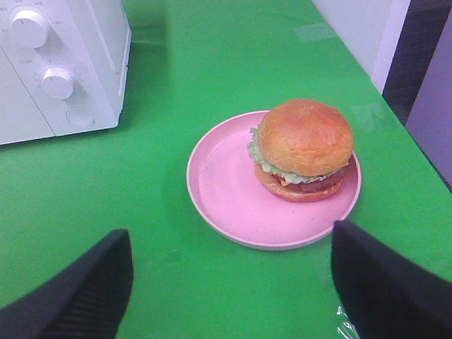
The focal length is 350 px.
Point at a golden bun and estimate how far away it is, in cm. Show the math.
Pixel: (305, 137)
Edges: (258, 137), (352, 137)
Size in pixels = 352 - 258 = 94 px
Actual size ≈ 10.2 cm
Depth = focal length * actual size / size in pixels = 350 * 10.2 / 94 = 38.0 cm
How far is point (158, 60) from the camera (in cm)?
64.2
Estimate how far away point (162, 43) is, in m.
0.680
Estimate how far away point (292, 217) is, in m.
0.412
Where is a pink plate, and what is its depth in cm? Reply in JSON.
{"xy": [229, 198], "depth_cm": 43.4}
